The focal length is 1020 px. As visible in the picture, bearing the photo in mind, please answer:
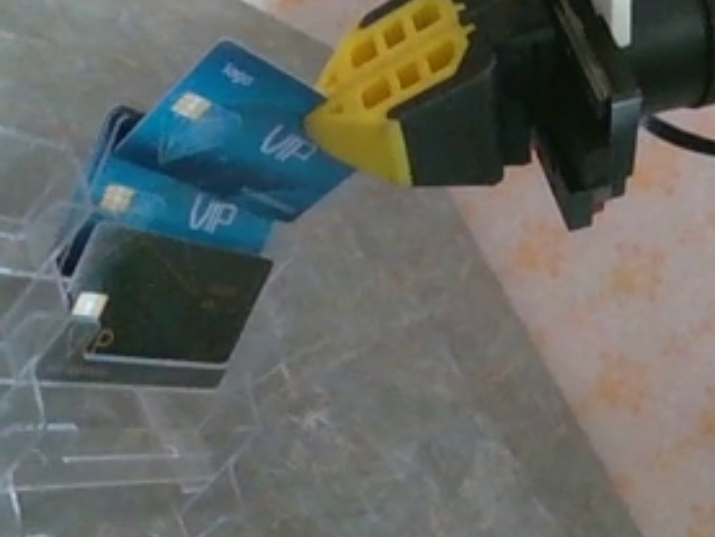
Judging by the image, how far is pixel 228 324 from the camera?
14.84 inches

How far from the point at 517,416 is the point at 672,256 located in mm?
220

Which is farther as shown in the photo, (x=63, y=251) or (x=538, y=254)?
(x=538, y=254)

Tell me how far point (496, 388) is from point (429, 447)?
0.14 m

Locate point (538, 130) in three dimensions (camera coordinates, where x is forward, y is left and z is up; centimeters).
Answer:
(34.2, -6.2, 4.7)

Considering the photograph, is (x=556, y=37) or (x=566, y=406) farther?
(x=566, y=406)

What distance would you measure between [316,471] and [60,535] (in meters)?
0.16

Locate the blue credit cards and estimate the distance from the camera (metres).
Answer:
(220,145), 0.339 metres

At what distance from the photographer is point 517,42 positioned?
0.31 m

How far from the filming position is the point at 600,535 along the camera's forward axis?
709 millimetres

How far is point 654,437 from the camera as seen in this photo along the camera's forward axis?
2.698 ft

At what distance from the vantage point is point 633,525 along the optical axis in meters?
0.77

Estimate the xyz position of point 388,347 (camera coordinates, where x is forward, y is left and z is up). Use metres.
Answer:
(0.630, -0.020, -0.048)

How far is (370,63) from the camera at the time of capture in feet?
1.10

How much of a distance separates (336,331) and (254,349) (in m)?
0.09

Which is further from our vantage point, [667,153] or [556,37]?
[667,153]

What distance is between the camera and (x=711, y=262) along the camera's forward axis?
32.06 inches

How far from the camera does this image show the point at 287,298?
1.876 ft
